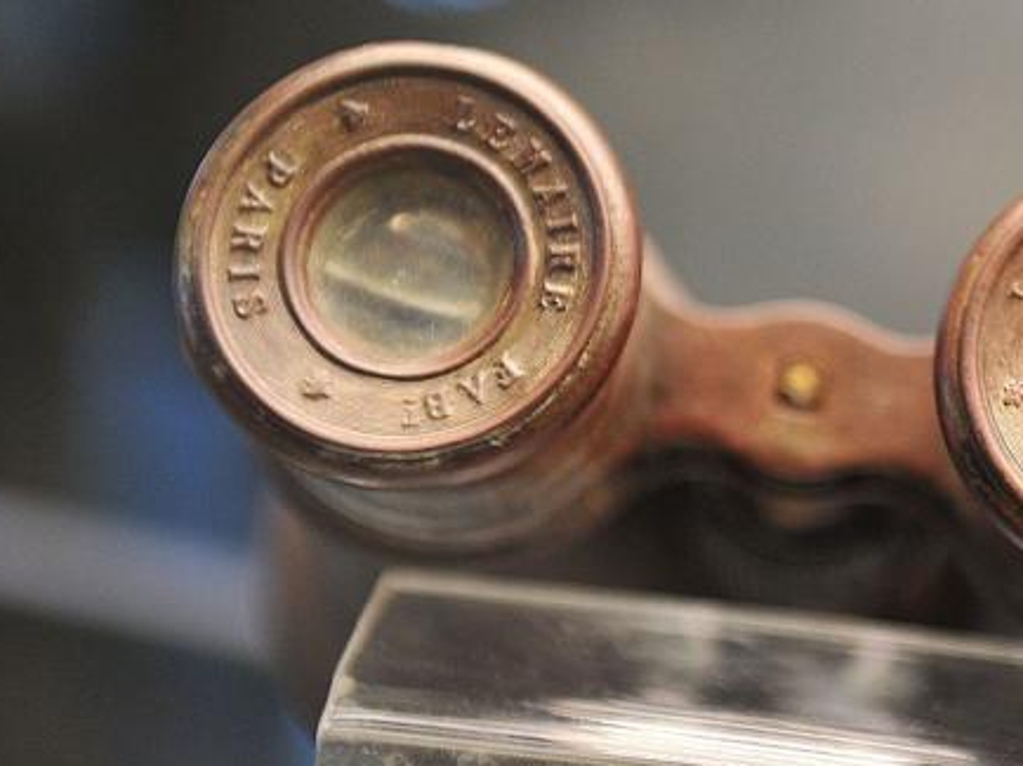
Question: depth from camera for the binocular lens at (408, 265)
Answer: 23.0 centimeters

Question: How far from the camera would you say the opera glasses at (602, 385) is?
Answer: 23.0 centimeters

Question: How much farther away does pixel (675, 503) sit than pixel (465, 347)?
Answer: 3.8 centimeters

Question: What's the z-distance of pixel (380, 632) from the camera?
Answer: 24.2 centimeters

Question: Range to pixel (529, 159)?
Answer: 22.9 centimeters

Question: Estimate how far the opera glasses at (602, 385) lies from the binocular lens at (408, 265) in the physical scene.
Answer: 1.8 centimeters

